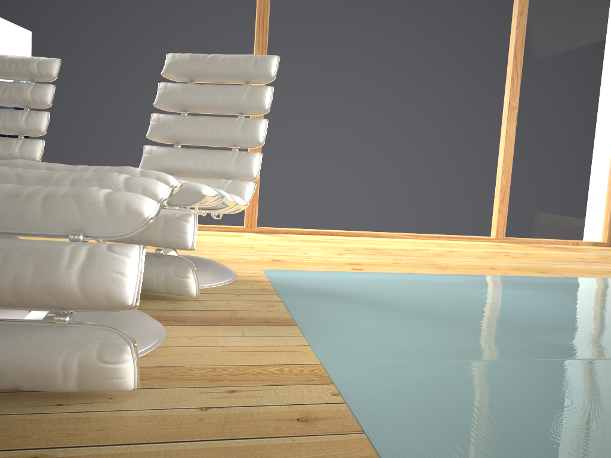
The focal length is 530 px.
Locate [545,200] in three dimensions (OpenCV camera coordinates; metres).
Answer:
(1.83, -0.10, 4.05)

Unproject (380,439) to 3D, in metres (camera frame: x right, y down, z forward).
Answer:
(0.13, 0.40, 0.93)

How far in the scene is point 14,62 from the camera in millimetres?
2831

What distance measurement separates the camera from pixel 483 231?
156 inches

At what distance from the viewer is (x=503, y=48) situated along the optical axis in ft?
12.6

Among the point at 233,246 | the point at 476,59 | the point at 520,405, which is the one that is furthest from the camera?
the point at 476,59

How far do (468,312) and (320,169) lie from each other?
6.51ft

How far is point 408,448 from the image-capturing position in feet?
2.98

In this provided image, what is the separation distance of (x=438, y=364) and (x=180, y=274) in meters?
0.85

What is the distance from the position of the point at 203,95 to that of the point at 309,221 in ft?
4.94

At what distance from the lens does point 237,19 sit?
345cm

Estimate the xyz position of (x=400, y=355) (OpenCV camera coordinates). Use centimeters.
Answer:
(25, 37, 137)

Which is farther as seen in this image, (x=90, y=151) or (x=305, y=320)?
(x=90, y=151)

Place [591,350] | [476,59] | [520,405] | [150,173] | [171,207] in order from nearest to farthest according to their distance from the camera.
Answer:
[520,405] < [150,173] < [591,350] < [171,207] < [476,59]

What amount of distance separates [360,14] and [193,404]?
10.4 ft

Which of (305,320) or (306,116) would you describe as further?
(306,116)

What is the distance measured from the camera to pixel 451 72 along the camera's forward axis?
12.4 ft

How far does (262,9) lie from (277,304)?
7.70 ft

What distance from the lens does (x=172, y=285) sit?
67.7 inches

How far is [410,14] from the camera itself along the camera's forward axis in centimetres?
369

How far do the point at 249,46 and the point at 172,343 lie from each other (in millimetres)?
2568

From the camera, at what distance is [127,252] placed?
3.24ft

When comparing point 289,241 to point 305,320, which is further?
point 289,241
